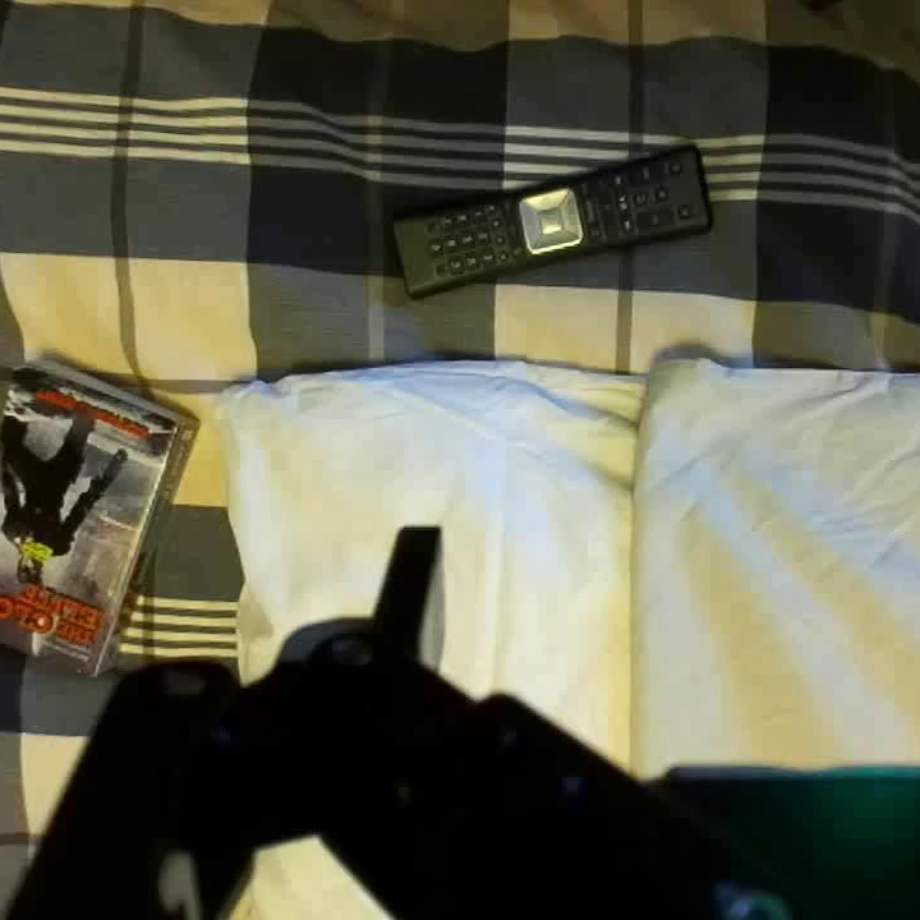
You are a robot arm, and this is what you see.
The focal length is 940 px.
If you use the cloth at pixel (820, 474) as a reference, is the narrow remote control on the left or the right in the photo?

Left.

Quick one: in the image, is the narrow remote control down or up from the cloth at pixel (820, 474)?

Up.

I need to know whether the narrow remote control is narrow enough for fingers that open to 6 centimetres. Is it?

Yes.

